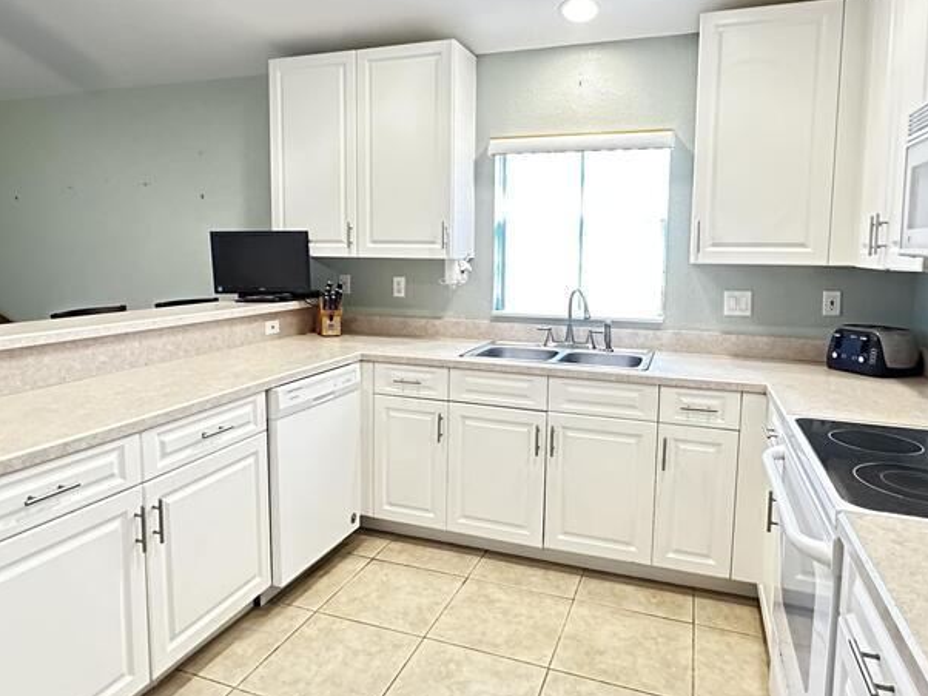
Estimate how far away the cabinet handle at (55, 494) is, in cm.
158.0
